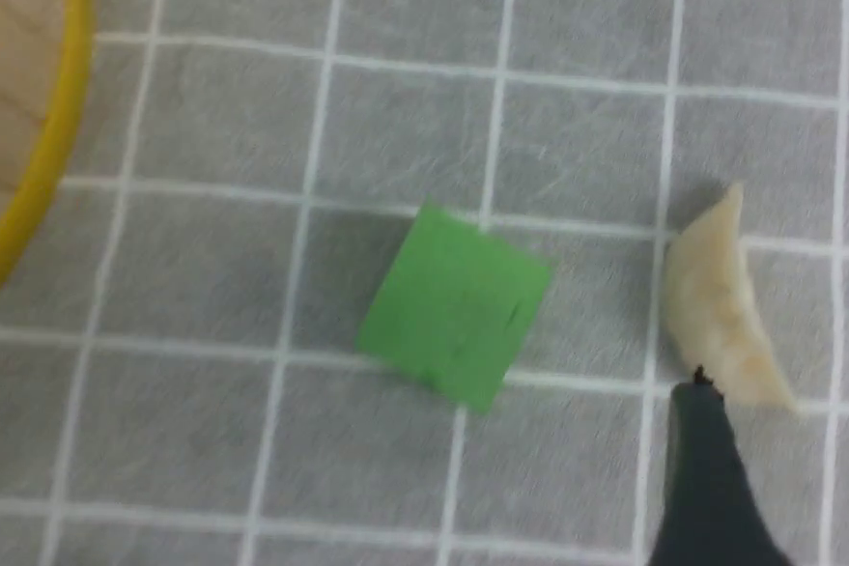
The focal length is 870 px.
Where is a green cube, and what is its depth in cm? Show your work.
Position in the image: (452, 313)
Edges: (418, 380), (491, 236)
Span in the image = √((491 − 418)² + (380 − 236)²) = 161 px
True span ≈ 3.7 cm
Depth = focal length × true span ÷ span in the image = 870 × 3.7 ÷ 161 = 20.0 cm
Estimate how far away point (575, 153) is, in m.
0.244
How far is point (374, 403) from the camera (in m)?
0.228
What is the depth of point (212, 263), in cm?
23.4
